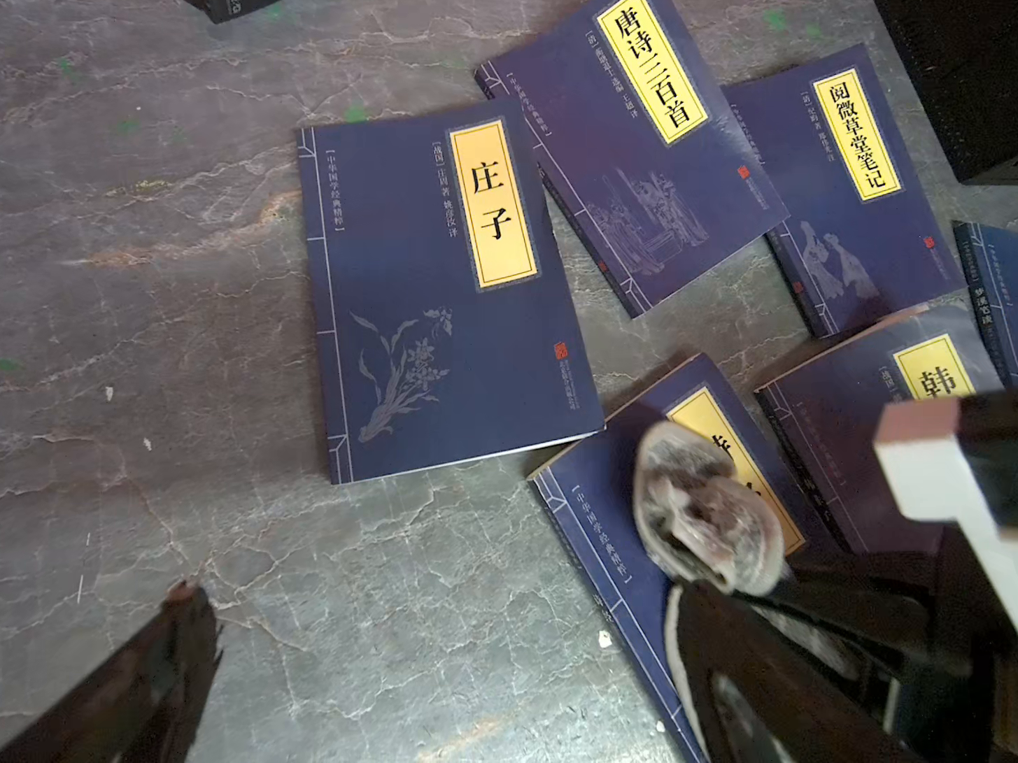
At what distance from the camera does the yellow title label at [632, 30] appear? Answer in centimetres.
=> The yellow title label at [632, 30] appears at a camera distance of 31.2 cm.
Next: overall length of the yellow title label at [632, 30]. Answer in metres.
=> Tip to tip, the yellow title label at [632, 30] measures about 0.093 m.
